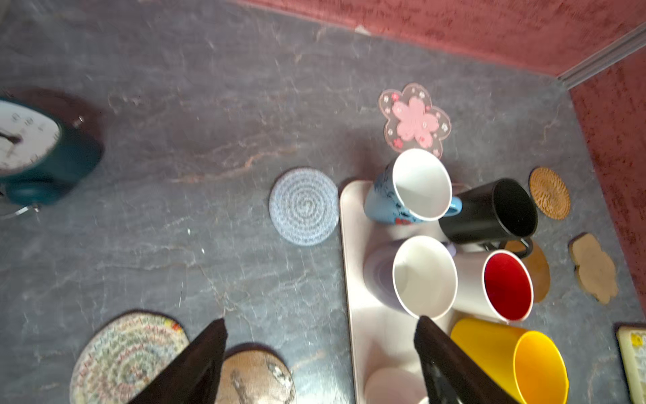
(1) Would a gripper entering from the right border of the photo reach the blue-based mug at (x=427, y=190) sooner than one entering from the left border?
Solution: Yes.
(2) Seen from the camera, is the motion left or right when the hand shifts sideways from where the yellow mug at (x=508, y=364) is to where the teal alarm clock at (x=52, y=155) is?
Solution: Left.
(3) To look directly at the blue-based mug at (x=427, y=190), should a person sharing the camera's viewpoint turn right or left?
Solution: Right.
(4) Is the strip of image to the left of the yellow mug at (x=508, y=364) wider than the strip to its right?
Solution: Yes.
